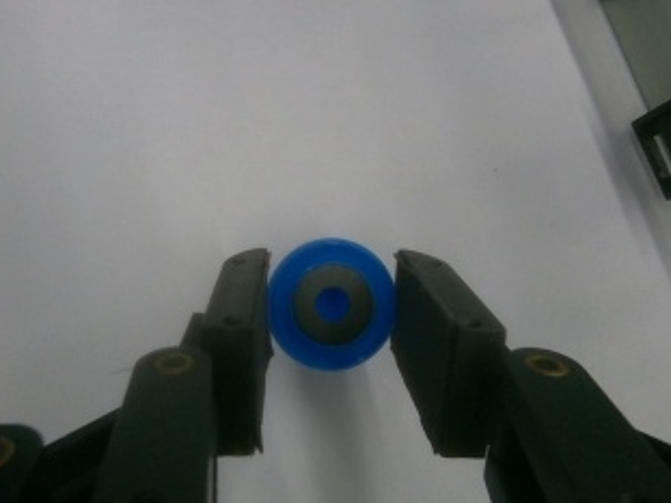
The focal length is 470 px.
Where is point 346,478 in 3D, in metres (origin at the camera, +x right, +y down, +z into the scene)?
(0.003, 0.061, 0.127)

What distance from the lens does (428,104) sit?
15.1 cm

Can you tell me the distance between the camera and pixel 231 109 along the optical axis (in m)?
0.140

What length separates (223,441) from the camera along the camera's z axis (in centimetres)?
7.1

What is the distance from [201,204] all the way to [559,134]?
0.374 ft

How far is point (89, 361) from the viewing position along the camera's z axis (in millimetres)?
121

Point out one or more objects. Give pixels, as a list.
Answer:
- blue ring [329, 305]

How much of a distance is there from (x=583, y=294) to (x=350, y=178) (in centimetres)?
7.8

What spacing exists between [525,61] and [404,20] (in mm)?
41

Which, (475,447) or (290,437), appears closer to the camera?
(475,447)

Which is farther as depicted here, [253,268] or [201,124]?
[201,124]

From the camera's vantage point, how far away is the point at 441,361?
73 millimetres

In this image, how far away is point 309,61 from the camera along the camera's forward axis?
14.7cm

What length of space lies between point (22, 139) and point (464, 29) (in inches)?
5.60

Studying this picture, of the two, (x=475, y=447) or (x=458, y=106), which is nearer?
(x=475, y=447)

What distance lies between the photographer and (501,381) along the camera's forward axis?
2.73 inches

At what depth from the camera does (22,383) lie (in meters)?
0.118

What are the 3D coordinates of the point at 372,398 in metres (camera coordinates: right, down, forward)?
(0.010, 0.041, 0.131)
